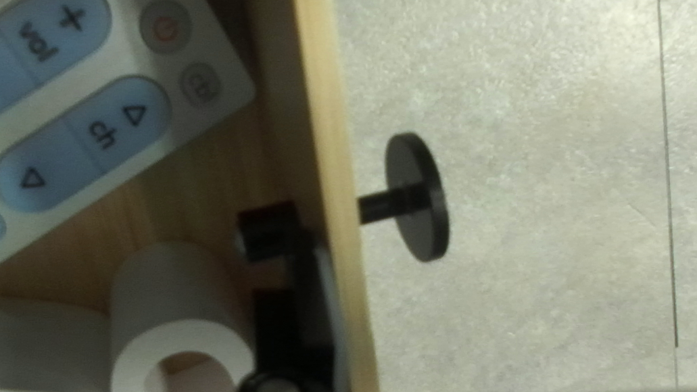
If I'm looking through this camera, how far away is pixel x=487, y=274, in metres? Depth: 0.330 m.
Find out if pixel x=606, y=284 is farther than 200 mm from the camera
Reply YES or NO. YES
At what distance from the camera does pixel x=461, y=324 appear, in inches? The camera is 13.3 in from pixel x=461, y=324.
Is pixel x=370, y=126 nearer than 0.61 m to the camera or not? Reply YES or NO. YES
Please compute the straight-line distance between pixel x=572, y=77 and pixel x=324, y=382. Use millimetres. The distance is about 223 mm.
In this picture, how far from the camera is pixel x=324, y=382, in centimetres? 11.0 cm or so.
